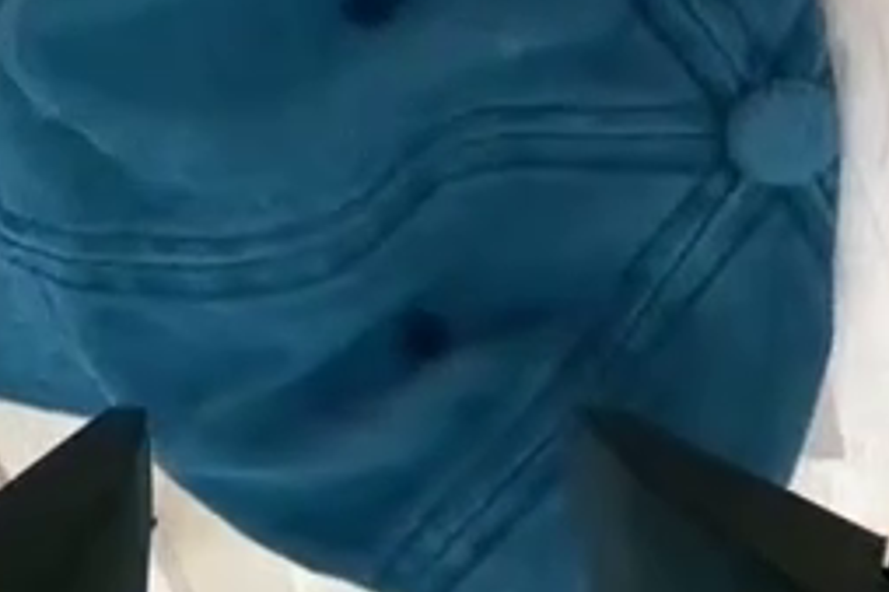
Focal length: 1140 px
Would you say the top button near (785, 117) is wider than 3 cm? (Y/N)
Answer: N
